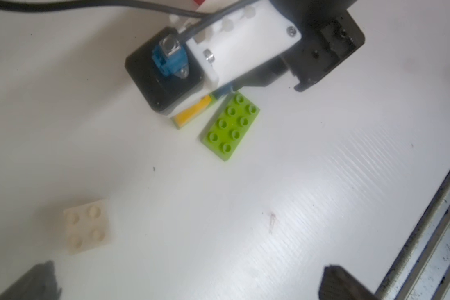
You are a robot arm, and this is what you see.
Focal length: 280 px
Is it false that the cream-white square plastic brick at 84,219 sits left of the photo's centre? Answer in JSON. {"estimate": "no"}
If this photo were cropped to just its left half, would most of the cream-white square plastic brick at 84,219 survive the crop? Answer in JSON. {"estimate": "yes"}
